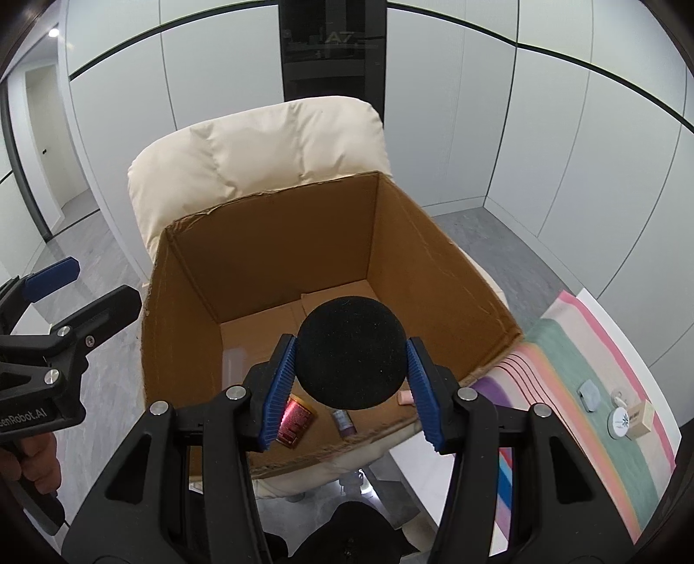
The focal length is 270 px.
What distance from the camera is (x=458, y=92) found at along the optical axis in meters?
0.89

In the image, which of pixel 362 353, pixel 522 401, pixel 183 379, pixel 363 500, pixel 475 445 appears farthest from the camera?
pixel 363 500

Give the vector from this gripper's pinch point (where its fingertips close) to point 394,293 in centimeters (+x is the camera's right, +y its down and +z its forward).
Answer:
(6.9, -0.5, 27.3)

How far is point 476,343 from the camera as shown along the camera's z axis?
0.796 feet

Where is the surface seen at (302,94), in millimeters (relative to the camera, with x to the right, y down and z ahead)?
(-150, -593, 736)

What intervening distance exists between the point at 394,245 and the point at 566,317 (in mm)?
368

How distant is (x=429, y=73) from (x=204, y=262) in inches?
41.08

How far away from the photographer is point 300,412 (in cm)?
28.2

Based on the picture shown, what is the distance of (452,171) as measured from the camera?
47.32 inches

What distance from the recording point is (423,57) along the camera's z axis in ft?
2.42

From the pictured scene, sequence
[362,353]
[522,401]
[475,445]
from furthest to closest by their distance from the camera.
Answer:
[522,401], [362,353], [475,445]

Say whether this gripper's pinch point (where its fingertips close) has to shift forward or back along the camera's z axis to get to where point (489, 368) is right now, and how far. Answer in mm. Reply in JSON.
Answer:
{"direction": "forward", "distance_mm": 37}

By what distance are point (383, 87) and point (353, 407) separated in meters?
1.02

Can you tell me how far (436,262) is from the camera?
283 millimetres

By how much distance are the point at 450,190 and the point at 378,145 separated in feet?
3.14

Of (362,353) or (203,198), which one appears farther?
(203,198)

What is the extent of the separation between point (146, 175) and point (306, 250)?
1.031 ft

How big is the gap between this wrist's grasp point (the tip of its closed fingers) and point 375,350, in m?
0.02

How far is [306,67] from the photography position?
0.67m

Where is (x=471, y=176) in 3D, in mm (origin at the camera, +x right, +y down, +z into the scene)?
(662, -521, 1262)

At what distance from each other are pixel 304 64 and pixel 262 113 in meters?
0.44

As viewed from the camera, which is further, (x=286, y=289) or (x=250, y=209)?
(x=286, y=289)

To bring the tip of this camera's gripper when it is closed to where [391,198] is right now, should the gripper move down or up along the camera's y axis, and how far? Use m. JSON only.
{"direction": "up", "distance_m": 0.132}

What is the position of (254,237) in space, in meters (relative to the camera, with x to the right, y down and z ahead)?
(-0.122, -0.046, 0.331)

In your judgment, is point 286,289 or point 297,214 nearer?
point 297,214

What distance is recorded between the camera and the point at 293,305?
0.45m

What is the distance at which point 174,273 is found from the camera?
272 millimetres
